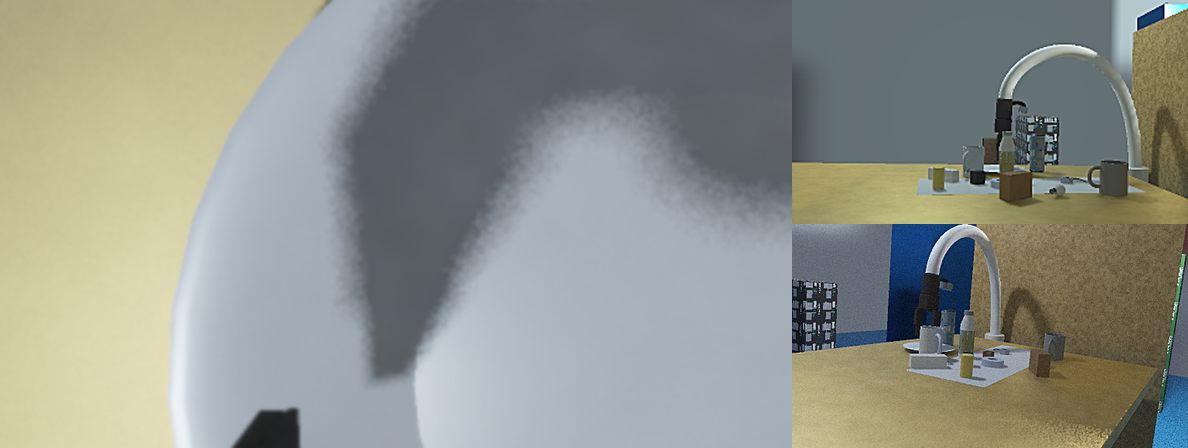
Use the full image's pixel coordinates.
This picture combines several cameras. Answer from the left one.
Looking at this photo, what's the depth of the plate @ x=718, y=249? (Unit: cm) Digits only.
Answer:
20.1
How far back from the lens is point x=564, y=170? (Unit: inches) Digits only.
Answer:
8.0
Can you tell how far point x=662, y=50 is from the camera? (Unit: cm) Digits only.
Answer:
19.3
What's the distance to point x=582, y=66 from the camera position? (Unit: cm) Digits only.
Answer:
19.4
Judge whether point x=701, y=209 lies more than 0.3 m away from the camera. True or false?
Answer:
False
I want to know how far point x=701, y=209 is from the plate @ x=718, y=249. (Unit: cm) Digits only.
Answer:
0.7
